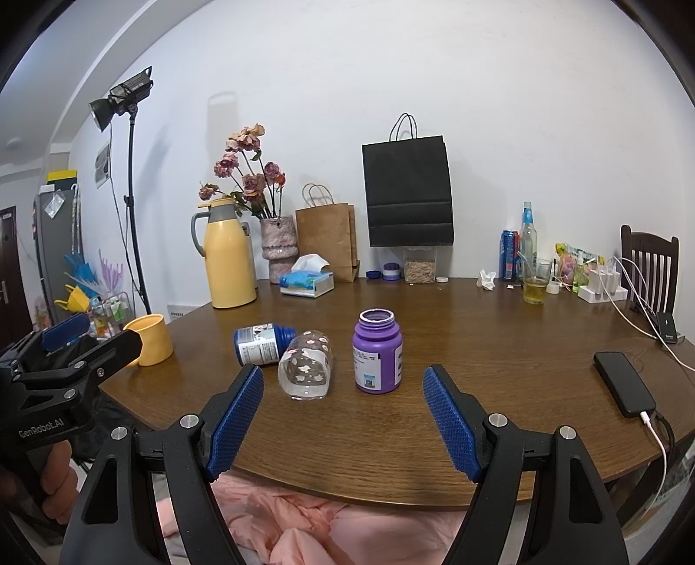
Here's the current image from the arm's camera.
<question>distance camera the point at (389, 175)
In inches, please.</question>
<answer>It's 27.9 in away.</answer>
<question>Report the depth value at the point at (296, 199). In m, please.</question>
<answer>About 0.933 m from the camera.</answer>
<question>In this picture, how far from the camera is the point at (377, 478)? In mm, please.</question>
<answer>198 mm, roughly.</answer>
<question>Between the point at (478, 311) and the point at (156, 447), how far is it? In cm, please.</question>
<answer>That's roughly 61.1 cm.</answer>
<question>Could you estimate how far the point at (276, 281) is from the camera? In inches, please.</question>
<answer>Somewhere near 36.8 in.</answer>
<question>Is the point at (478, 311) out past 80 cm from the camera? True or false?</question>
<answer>False</answer>
